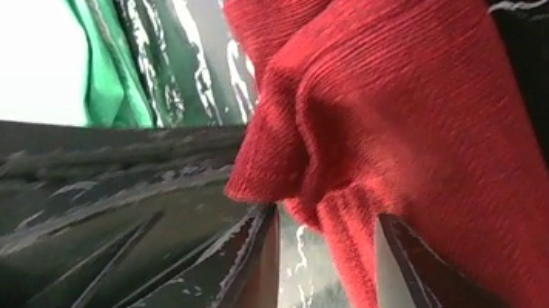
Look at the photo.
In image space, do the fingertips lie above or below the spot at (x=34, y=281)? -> above
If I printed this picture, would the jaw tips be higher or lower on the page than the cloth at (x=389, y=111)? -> lower
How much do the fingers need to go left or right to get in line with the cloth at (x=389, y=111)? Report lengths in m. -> 0.013 m to the right
